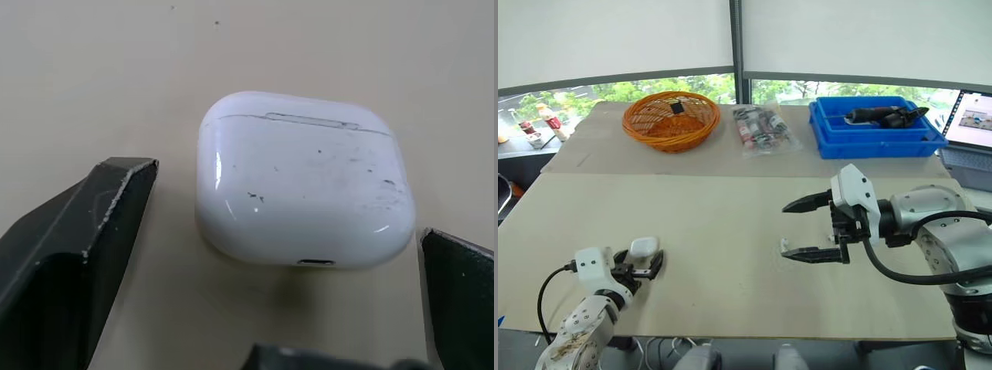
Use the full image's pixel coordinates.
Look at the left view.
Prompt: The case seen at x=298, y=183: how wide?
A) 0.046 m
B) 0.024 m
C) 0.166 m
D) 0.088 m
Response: A

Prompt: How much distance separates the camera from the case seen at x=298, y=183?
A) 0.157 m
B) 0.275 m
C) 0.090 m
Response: C

